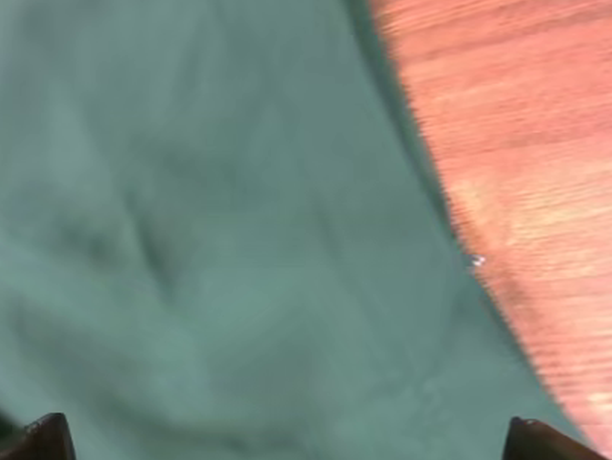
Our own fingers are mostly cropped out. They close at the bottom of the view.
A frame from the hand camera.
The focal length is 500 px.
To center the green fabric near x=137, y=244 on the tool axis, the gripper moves 0.080 m to the left and 0.023 m down.
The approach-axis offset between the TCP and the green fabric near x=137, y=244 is 0.150 m.
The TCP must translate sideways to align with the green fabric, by 0.080 m to the left.
